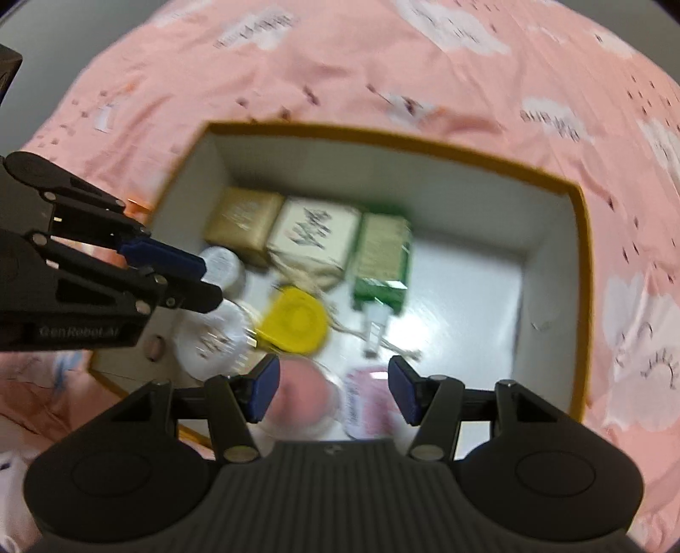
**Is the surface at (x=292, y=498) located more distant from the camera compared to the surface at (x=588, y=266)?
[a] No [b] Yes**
a

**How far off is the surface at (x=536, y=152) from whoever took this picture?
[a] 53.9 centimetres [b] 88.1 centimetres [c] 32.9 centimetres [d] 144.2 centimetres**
c

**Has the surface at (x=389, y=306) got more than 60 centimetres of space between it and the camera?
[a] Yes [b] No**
b

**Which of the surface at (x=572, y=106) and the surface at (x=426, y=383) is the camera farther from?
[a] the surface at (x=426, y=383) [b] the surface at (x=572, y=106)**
b

